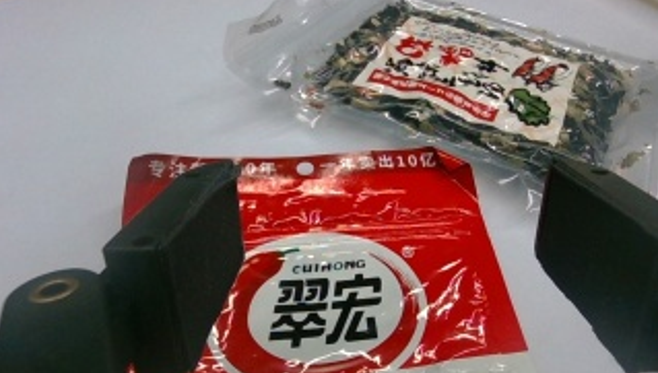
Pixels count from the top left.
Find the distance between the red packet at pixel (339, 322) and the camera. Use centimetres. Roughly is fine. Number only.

17

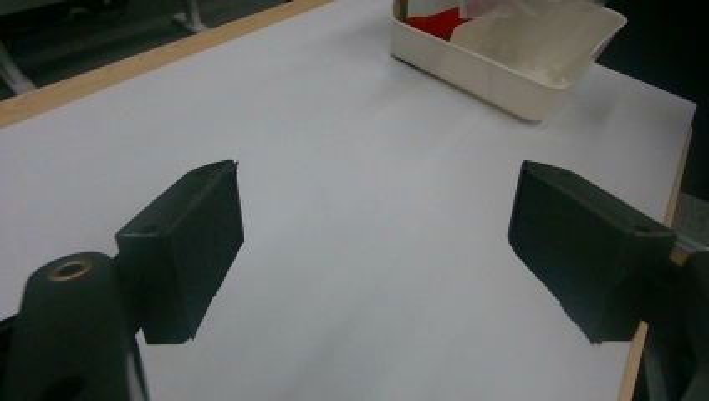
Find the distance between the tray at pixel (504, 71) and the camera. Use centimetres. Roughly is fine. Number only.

38

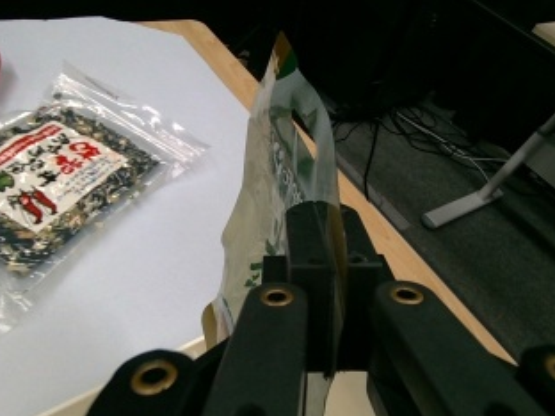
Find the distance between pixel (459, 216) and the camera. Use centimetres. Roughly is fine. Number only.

155

